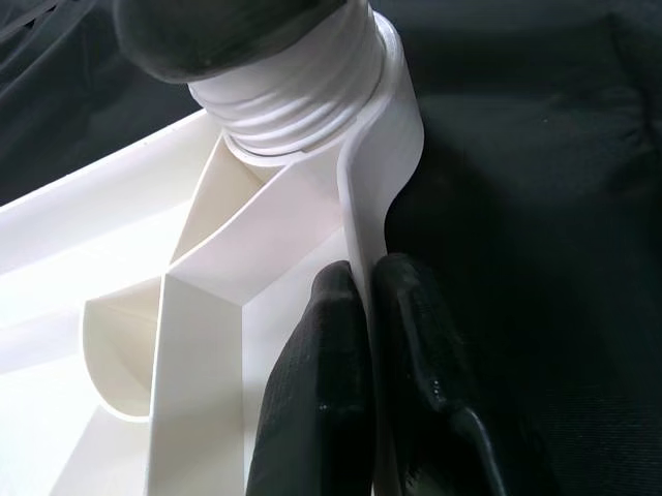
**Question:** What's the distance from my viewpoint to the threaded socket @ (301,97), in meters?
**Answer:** 0.100 m

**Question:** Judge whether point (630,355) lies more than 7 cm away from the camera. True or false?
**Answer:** True

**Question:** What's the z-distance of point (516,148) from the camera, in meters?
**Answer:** 0.124 m

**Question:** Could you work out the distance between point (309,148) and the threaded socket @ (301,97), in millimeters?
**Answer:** 16 mm

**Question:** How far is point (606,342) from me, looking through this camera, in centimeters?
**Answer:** 9.3 cm

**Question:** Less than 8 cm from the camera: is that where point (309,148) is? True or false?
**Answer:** False

